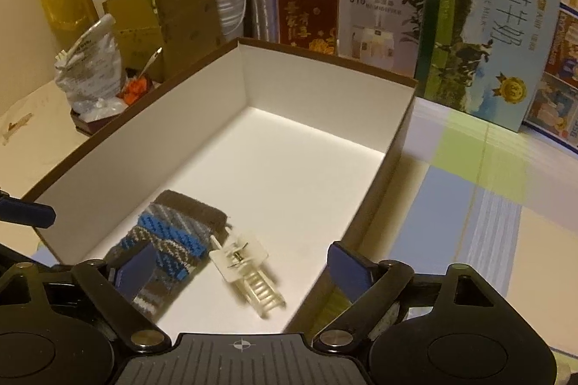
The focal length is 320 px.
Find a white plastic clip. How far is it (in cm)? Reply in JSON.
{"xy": [241, 256], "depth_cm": 25.9}
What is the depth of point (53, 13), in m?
1.14
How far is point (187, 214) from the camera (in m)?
0.32
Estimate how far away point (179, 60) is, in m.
1.13
